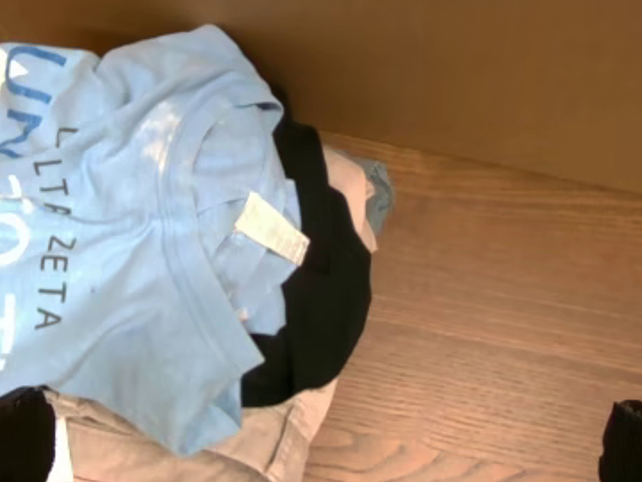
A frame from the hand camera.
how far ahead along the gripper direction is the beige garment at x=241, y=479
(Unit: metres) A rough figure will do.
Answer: 0.19
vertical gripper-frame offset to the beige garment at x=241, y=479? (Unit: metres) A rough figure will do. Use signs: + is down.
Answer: 0.24
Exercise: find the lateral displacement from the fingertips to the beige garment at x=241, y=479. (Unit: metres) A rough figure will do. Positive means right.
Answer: -0.06
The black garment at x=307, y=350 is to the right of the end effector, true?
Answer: no
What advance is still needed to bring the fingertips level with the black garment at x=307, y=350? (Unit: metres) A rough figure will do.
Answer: 0.21
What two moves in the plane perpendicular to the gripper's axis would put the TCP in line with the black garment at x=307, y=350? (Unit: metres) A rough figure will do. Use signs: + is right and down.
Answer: [-0.01, 0.16]
